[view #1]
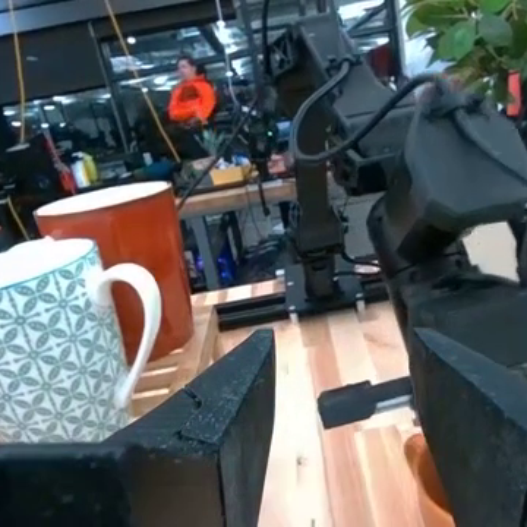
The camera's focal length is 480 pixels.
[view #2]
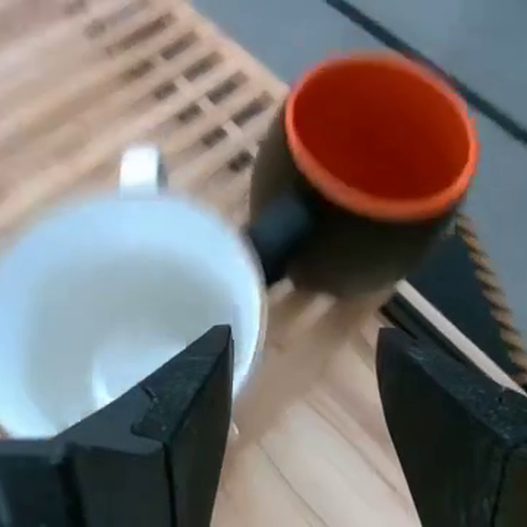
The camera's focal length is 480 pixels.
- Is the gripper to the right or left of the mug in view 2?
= left
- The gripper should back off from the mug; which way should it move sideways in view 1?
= right
